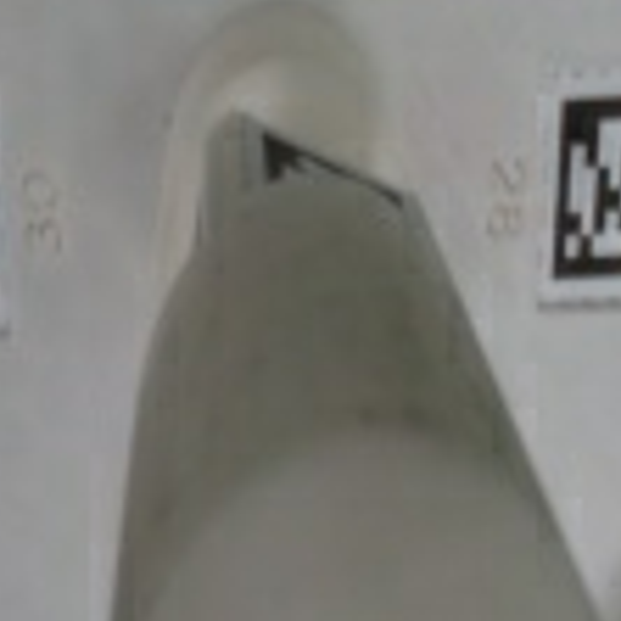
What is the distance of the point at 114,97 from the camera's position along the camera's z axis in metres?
0.156

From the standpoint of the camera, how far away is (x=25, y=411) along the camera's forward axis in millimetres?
167

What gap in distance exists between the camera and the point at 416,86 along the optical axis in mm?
159

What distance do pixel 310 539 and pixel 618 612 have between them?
142mm

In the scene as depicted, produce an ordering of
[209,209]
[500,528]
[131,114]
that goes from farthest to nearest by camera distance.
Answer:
[131,114], [209,209], [500,528]

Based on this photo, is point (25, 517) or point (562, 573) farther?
point (25, 517)

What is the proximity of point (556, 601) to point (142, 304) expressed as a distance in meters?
0.113

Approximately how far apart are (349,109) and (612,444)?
7.0cm

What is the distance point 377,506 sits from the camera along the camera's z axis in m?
0.061

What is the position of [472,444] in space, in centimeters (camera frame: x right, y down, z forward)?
(1.2, 0.5, 6.3)

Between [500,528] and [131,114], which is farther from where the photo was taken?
[131,114]

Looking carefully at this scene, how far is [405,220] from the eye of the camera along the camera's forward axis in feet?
0.320

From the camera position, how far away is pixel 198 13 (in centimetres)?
15.4

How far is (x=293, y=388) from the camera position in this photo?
2.61 inches

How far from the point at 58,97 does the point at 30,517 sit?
0.047 metres

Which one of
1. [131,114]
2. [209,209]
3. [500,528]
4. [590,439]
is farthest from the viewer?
[590,439]

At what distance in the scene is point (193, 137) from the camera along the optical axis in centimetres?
15.2

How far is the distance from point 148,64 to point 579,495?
0.098 m

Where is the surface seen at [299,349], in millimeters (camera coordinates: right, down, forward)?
(-1, 2, 70)

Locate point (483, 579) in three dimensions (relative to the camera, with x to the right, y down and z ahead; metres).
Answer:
(0.012, 0.011, 0.063)

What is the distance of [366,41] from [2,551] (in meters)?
0.089

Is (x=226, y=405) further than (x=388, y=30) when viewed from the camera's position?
No

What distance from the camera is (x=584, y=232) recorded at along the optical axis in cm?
16.8
